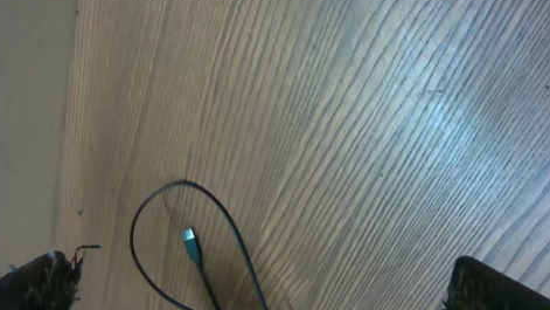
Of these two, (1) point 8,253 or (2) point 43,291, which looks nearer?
(2) point 43,291

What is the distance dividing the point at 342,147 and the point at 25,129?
0.48 m

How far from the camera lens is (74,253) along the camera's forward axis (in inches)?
26.25

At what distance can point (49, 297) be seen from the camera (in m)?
0.08

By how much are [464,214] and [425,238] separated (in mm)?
36

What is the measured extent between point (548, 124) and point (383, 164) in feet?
0.37

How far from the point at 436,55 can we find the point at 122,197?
17.68 inches

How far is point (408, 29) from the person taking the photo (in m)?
0.28

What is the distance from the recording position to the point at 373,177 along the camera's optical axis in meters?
0.32

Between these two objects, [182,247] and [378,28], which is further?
[182,247]

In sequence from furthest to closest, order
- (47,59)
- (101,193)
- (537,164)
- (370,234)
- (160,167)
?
1. (101,193)
2. (47,59)
3. (160,167)
4. (370,234)
5. (537,164)

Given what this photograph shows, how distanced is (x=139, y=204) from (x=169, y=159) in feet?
0.33

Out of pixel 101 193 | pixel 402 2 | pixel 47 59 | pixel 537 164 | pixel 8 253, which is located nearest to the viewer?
pixel 537 164

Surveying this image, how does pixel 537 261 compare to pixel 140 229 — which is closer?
pixel 537 261

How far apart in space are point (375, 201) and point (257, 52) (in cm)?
17.2

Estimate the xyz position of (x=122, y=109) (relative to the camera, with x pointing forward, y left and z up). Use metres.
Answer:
(0.494, 0.202, 0.060)

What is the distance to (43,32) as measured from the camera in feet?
1.60

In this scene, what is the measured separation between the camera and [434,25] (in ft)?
0.87

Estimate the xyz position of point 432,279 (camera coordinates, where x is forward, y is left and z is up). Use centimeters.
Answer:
(31.0, -12.6, -9.9)

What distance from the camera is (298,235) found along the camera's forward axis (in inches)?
14.83

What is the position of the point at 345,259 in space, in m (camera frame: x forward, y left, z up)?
(0.352, -0.064, -0.094)

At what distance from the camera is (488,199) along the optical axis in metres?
0.27

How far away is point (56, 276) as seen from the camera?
0.09m
